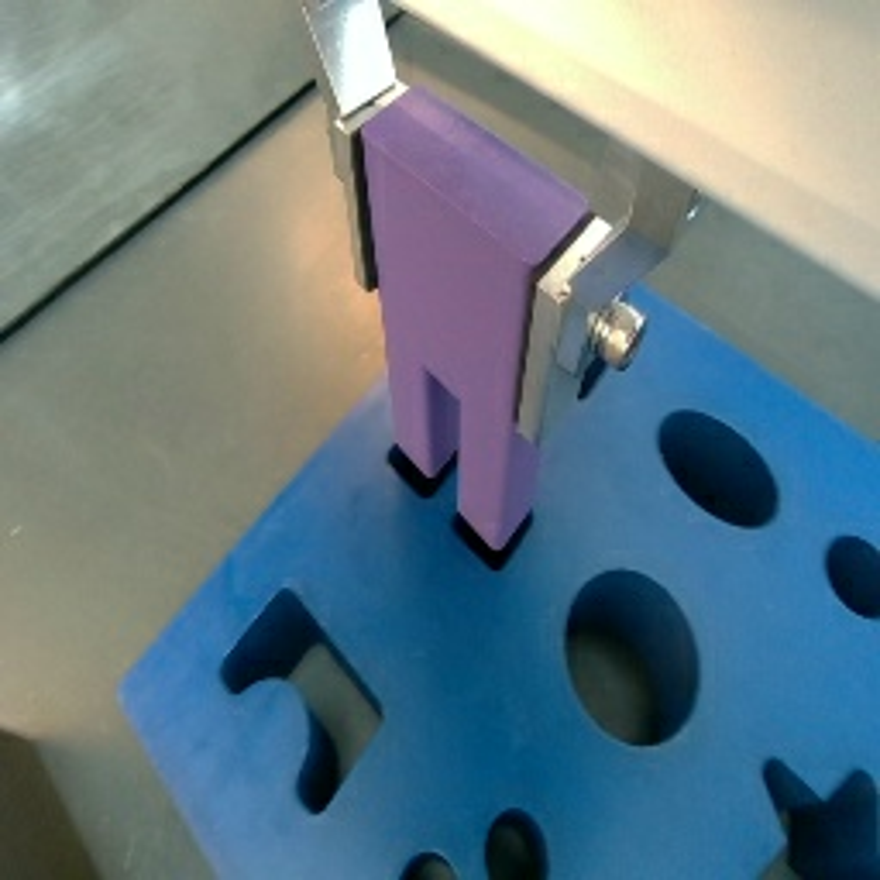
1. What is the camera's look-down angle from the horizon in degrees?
57 degrees
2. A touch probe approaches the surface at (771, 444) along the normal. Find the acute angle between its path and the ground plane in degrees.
89 degrees
